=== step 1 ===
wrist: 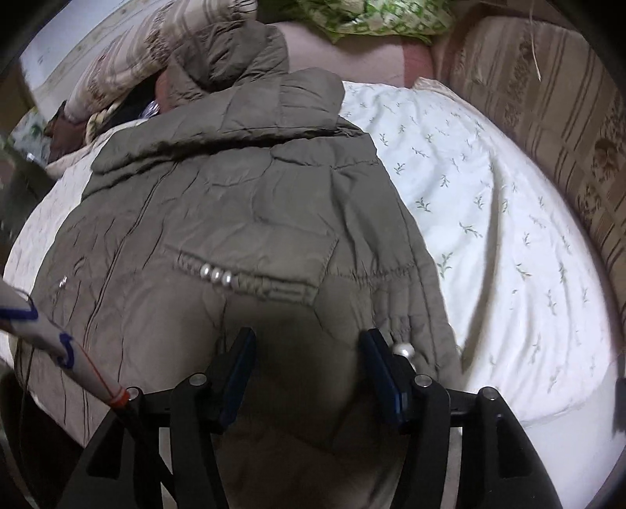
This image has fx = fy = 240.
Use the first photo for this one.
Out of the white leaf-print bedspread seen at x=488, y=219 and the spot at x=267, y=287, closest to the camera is the spot at x=267, y=287.
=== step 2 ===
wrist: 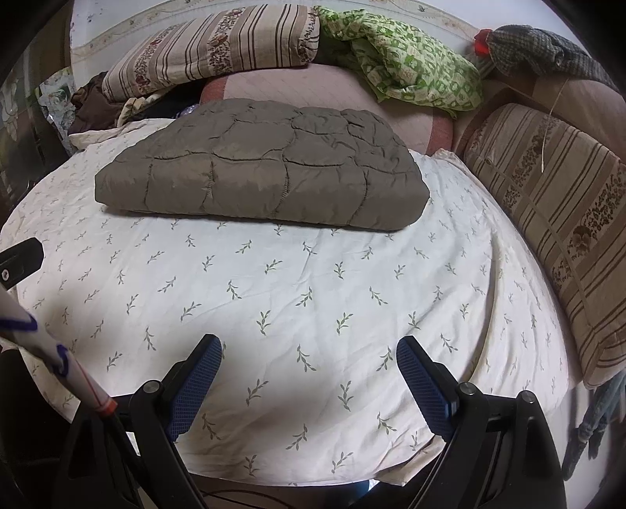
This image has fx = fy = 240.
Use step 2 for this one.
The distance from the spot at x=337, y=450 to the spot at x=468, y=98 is 33 inches.
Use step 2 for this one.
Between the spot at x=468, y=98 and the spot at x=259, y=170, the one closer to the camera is the spot at x=259, y=170.
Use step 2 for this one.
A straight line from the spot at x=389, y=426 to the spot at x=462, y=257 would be 10 inches long.
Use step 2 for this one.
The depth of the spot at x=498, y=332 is 8 inches.
